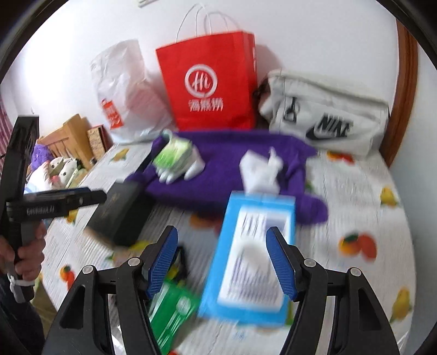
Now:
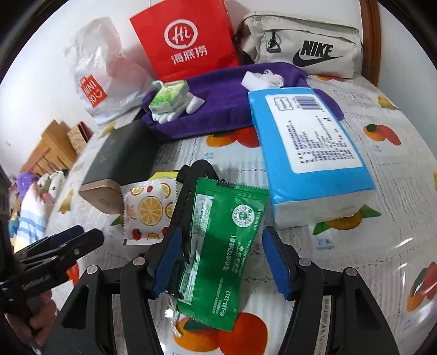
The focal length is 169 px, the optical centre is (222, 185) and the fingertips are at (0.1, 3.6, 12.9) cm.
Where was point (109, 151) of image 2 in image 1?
[109, 208]
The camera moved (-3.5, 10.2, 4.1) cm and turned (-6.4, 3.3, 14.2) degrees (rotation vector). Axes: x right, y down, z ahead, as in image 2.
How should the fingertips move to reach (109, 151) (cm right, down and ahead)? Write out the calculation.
Same point in image 1: (109, 208)
Lens distortion: too large to triangulate
Depth by eye: about 18.4 cm
Right of the camera: about -15.0 cm
Down from the camera: about -4.6 cm
Offset = (right, down, depth) - fingertips = (-15.0, -4.6, 18.4) - (0.1, 3.6, 12.9) = (-15.1, -8.2, 5.5) cm
Between the fingers? no
